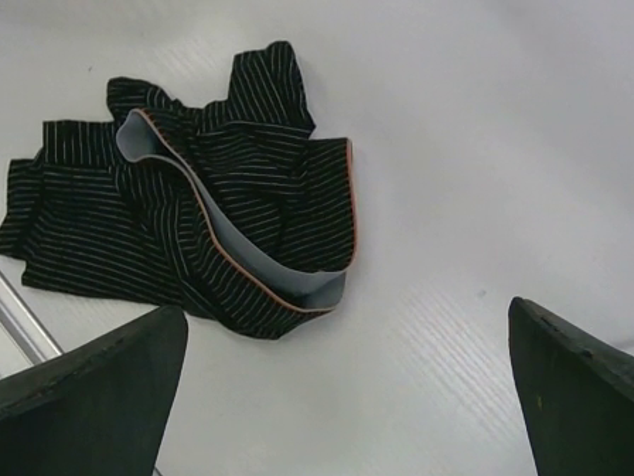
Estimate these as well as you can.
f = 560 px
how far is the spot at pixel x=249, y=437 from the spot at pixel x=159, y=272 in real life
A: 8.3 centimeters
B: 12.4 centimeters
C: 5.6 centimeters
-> B: 12.4 centimeters
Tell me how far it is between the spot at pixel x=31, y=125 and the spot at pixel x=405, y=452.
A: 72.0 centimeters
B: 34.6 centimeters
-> B: 34.6 centimeters
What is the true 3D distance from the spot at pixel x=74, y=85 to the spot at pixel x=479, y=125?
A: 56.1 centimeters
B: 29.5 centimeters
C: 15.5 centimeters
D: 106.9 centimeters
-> B: 29.5 centimeters
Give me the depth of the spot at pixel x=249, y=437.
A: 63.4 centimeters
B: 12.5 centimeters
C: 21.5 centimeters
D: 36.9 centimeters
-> D: 36.9 centimeters
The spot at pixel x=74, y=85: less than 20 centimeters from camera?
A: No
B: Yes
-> A: No
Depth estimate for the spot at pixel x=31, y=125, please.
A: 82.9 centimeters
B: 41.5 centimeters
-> B: 41.5 centimeters
